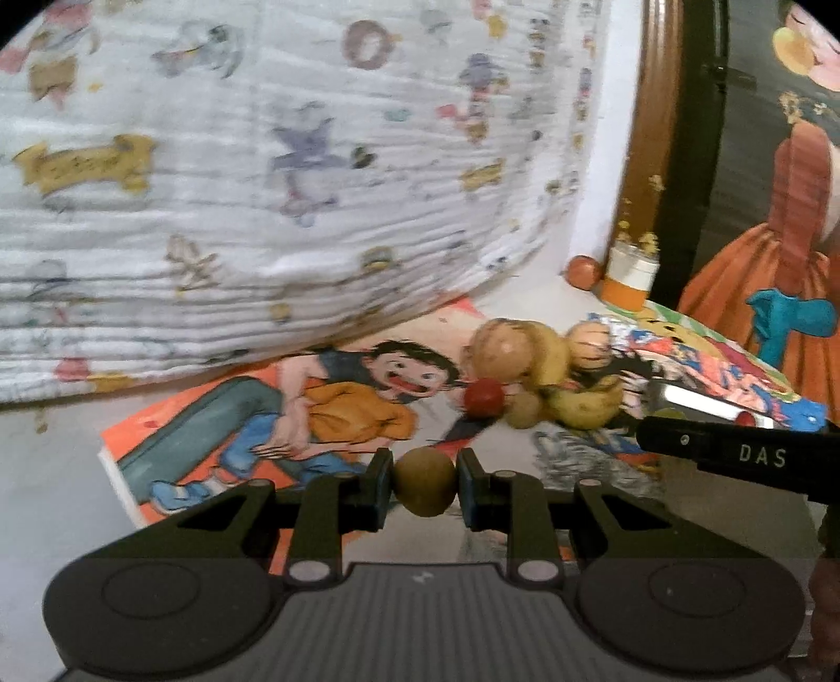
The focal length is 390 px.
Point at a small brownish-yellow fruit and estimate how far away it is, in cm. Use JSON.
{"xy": [424, 472], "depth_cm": 13.6}
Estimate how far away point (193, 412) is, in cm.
20.9
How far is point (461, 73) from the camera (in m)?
0.236
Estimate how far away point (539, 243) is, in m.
0.480
